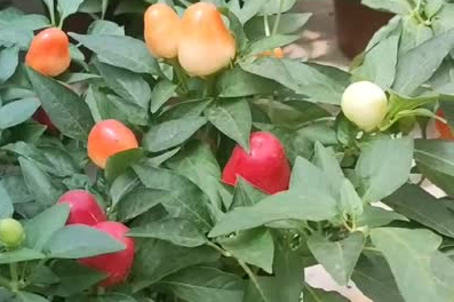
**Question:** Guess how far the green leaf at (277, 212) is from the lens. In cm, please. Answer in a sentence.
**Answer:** The distance from the camera to the green leaf at (277, 212) is 47.0 centimetres.

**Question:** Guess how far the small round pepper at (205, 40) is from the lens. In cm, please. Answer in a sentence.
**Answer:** The distance from the camera to the small round pepper at (205, 40) is 52.4 centimetres.

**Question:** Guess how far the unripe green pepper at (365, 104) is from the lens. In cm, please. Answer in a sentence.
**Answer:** The distance from the camera to the unripe green pepper at (365, 104) is 51.6 centimetres.

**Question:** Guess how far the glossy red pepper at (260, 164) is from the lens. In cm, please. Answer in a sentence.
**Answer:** The distance from the camera to the glossy red pepper at (260, 164) is 52.1 centimetres.

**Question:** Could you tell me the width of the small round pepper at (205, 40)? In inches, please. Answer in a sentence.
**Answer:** The real width of the small round pepper at (205, 40) is roughly 0.8 inches.

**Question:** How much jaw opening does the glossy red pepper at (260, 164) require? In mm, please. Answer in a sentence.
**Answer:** The physical width of the glossy red pepper at (260, 164) comes out to 20 millimetres.

